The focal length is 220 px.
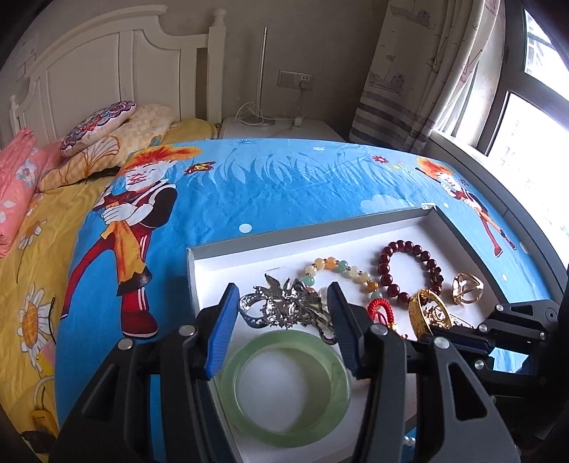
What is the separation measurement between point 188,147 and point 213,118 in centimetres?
70.9

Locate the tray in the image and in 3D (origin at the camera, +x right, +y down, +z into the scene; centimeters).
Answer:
[221, 256], at (-4.9, 1.7, 16.6)

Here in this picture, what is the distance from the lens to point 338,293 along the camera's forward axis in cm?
10.7

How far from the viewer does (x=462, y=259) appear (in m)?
0.20

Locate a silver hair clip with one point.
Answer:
(284, 308)

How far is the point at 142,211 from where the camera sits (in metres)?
0.21

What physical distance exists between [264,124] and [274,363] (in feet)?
3.01

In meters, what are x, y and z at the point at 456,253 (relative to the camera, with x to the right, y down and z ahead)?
(0.217, 0.024, 0.212)

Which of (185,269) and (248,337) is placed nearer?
(248,337)

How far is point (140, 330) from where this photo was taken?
129 millimetres

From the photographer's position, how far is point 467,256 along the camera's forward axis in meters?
0.20

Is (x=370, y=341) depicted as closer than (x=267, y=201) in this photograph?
Yes

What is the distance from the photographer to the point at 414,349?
0.228ft

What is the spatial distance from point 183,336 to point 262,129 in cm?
88.7

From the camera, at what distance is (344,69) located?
0.84 meters

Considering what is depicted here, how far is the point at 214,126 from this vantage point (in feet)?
2.75

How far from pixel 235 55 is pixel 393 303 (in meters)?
1.07

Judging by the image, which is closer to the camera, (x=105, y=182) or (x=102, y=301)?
(x=102, y=301)

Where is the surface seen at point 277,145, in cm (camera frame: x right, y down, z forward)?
(-1.1, -15.5, 36.1)
